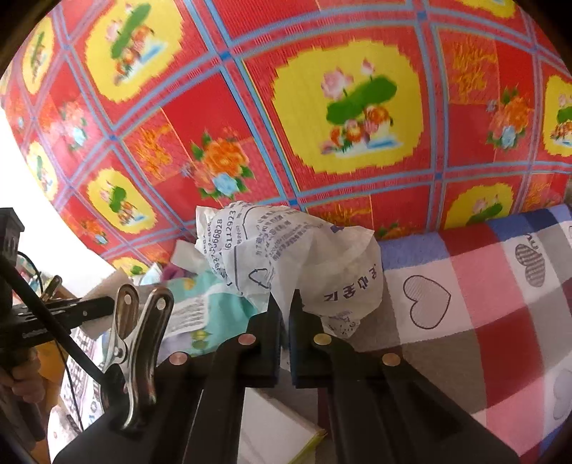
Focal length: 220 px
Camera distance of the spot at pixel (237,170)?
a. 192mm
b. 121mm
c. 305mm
a
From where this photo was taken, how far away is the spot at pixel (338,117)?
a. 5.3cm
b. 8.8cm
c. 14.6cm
c
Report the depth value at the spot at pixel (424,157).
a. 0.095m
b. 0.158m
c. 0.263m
b
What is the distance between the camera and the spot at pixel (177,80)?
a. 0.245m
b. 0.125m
b
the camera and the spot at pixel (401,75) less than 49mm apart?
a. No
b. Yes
a
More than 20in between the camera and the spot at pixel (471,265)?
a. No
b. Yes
a
